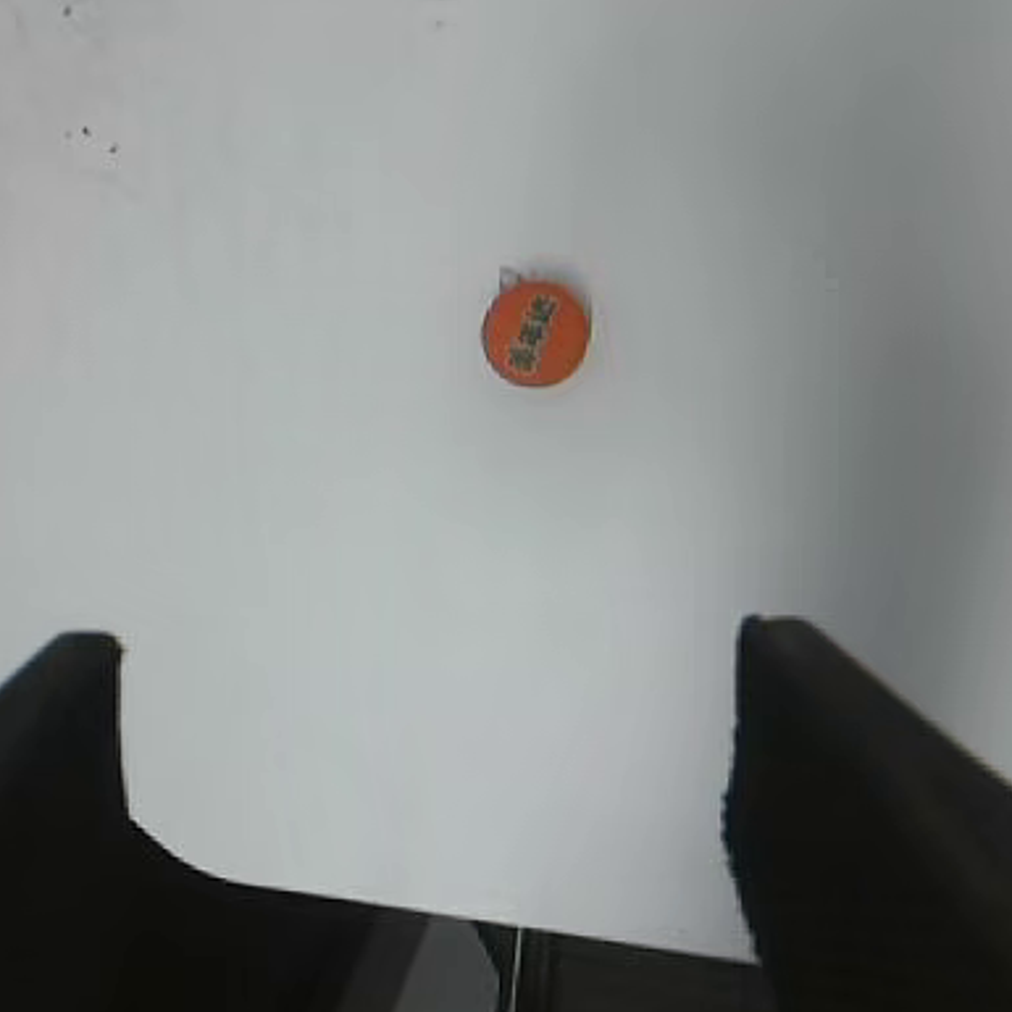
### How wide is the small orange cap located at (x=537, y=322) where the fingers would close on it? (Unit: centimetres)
The small orange cap located at (x=537, y=322): about 2.9 cm.

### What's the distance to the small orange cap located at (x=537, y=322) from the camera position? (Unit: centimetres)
Somewhere near 35.1 cm.

